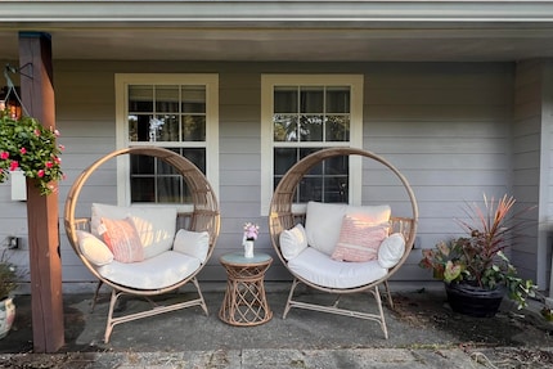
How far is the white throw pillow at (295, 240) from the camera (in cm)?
303.5
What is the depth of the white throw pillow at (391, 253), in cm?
272.1
